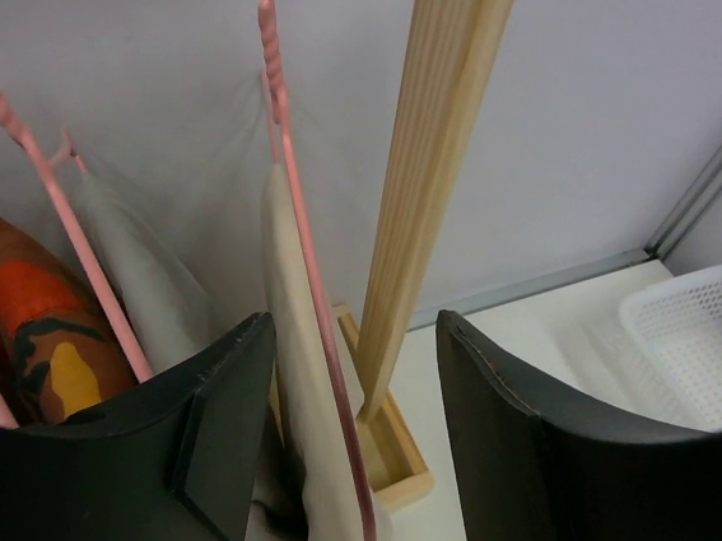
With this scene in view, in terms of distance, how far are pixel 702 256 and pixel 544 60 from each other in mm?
512

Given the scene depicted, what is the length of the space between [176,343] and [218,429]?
0.17m

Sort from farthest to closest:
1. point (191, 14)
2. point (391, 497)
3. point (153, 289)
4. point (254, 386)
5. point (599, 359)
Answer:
point (599, 359) → point (391, 497) → point (191, 14) → point (153, 289) → point (254, 386)

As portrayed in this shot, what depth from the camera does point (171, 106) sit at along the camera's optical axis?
350mm

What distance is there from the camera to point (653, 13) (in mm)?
444

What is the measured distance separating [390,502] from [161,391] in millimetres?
463

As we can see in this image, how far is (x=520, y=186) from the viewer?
1.881 feet

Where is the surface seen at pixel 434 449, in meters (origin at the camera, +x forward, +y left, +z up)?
(0.579, -0.085, -0.207)

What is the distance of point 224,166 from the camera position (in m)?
0.41

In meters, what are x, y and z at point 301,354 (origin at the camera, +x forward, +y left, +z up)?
(0.257, 0.031, -0.043)

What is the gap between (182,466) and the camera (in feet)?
0.24

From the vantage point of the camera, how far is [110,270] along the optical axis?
0.28 meters

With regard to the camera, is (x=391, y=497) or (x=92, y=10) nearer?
(x=92, y=10)

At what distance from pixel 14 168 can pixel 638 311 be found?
65.3cm

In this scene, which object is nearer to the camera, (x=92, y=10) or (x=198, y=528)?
(x=198, y=528)

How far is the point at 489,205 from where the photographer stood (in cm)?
58.2

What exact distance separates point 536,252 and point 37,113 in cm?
60.9

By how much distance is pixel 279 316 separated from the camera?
282 mm

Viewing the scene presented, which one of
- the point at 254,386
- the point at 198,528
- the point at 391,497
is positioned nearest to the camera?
the point at 198,528

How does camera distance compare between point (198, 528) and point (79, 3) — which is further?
point (79, 3)

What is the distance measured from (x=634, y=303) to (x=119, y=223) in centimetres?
56.3

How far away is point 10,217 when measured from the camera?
0.37 metres

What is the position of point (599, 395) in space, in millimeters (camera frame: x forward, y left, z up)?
(633, -300, -157)
